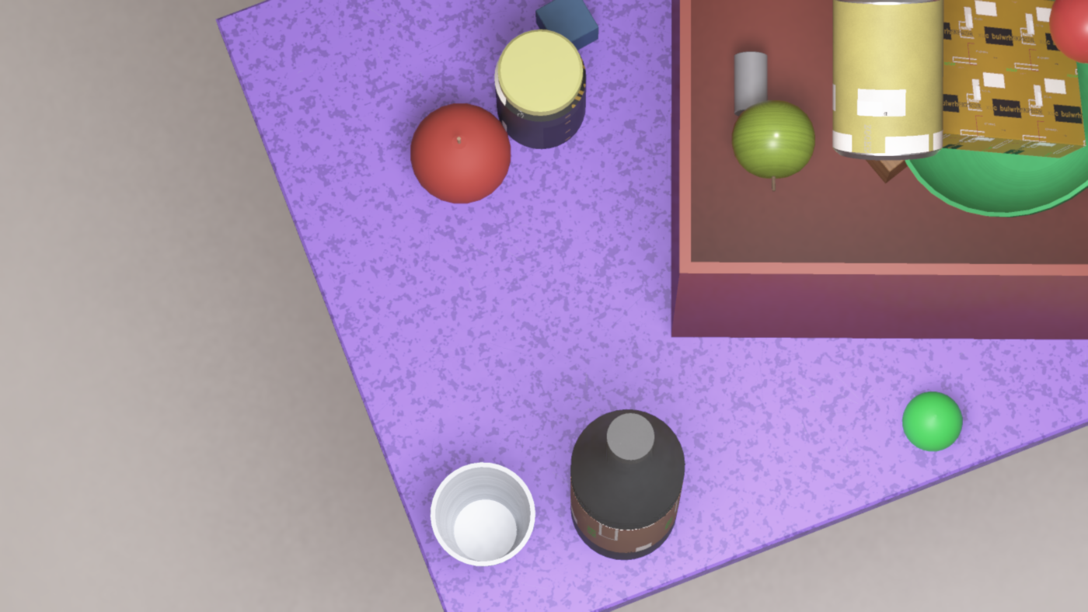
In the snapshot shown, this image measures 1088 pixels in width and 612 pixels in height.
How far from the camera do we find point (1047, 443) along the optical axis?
3377 mm

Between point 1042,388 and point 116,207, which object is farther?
point 116,207

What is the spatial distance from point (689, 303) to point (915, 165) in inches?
8.00

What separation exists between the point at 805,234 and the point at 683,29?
0.832 ft

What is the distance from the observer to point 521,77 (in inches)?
104.55

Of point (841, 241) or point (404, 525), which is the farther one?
point (404, 525)

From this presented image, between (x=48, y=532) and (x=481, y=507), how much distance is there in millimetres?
778

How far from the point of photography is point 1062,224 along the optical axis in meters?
2.738

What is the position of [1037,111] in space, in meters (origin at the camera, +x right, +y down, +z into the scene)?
(0.341, -0.135, 2.636)

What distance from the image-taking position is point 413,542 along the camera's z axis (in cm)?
336.3

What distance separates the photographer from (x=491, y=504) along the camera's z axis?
2699 millimetres

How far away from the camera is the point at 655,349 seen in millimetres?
2724

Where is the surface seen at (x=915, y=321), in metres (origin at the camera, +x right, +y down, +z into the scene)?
(0.260, 0.011, 2.665)

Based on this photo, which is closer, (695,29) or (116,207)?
(695,29)

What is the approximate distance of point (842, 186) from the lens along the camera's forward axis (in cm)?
274.5

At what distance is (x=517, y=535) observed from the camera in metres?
2.687

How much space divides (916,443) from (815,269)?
227 millimetres
